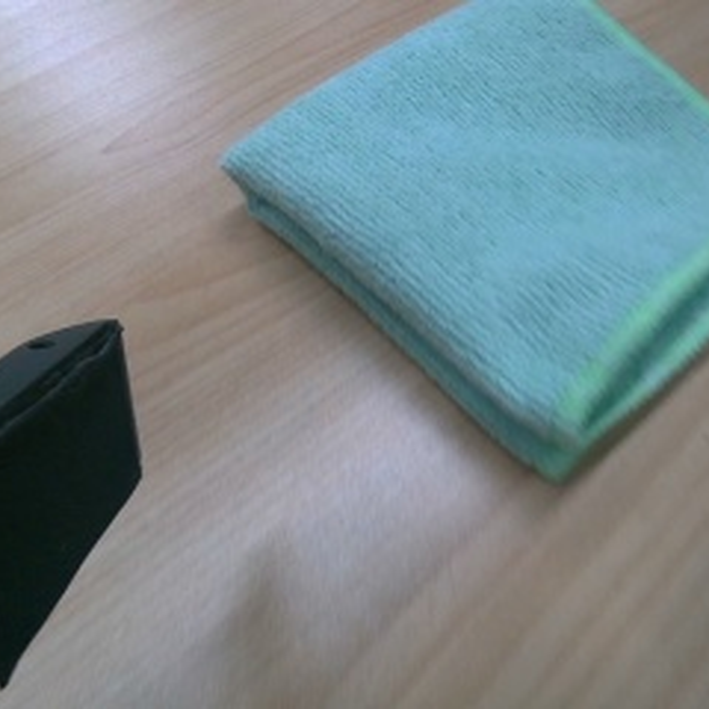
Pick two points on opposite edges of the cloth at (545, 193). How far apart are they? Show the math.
Actual span: about 11.9 cm
Edge pixels: (388, 48), (707, 343)
Apparent span = sqrt((707 - 388)^2 + (343 - 48)^2) = 434 px
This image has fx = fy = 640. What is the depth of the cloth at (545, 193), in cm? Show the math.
Depth = focal length * actual span / apparent span = 640 * 11.9 / 434 = 17.5 cm
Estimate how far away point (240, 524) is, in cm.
14.6
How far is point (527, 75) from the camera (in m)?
0.185
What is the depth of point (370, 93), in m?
0.178
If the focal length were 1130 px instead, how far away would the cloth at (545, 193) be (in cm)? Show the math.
Depth = focal length * actual span / apparent span = 1130 * 11.9 / 434 = 31.0 cm
